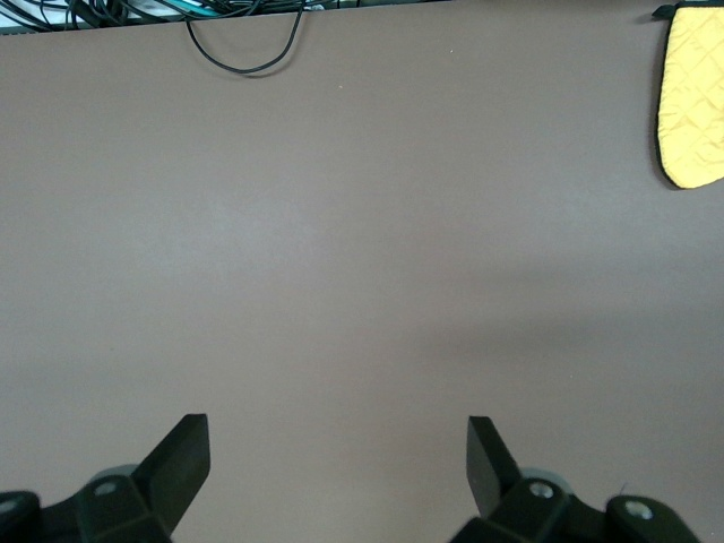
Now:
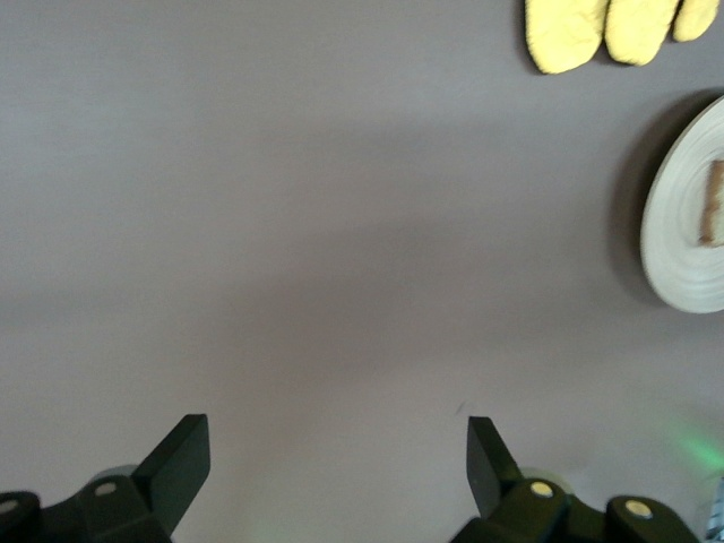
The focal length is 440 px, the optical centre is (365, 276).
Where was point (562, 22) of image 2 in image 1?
[693, 150]
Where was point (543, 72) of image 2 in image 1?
[681, 188]
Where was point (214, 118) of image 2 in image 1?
[423, 227]
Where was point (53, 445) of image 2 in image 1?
[288, 455]
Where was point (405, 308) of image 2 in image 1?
[563, 379]
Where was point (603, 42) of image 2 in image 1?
out of view
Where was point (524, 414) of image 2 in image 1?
[698, 510]
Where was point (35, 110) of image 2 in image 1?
[320, 225]
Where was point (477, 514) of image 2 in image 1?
on the gripper
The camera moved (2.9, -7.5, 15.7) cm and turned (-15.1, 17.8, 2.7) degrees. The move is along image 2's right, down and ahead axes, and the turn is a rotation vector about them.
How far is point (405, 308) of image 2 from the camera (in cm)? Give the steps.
Same point in image 1: (563, 379)
Lens distortion: small
Without the rotation = (563, 379) rotated by (15.1, -17.8, -2.7) degrees = (413, 252)
Parallax in y = 252 − 308 = -56 px
Pixels from centre = 252 − 276 = -24 px
Depth = (focal length × move down − pixels from centre × move ahead) / parallax = (440 × (-7.5) − (-24) × 15.7) / (-56) = (-3300 − (-376.8)) / (-56) = -2923.2 / (-56) = 52.2 cm
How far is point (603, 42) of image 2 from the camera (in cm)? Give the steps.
Same point in image 1: out of view, so can't triangulate
Depth by eye ≈ 48.9 cm
